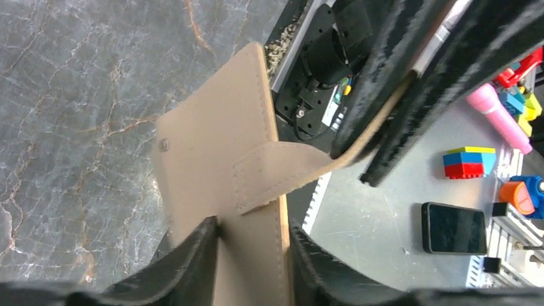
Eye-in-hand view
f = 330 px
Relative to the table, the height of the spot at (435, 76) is 30 cm.
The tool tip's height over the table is 20 cm.
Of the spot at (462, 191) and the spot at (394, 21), the spot at (462, 191) is lower.
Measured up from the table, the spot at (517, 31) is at 31 cm.
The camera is 34 cm above the table.
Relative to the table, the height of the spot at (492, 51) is 31 cm.
